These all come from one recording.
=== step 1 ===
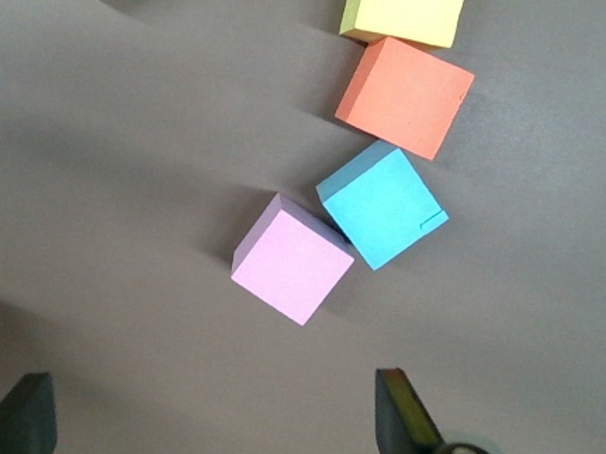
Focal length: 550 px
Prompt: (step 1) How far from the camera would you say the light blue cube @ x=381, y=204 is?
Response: 36 centimetres.

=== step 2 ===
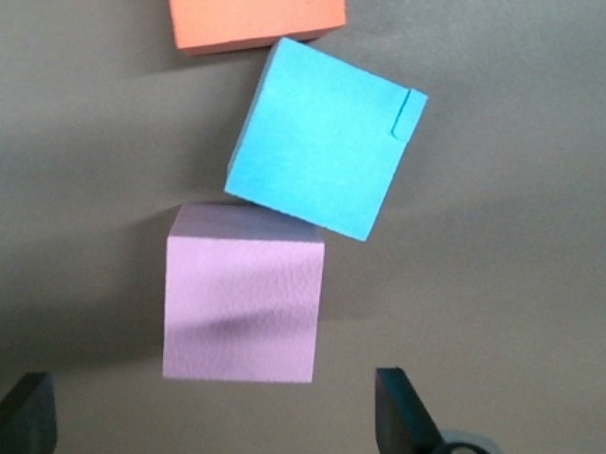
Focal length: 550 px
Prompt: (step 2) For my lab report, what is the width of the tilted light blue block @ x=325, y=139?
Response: 6 centimetres.

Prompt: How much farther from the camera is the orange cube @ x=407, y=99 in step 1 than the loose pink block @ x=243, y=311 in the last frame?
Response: 13 centimetres.

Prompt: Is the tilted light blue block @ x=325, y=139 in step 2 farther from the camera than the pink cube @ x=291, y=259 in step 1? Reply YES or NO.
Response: NO.

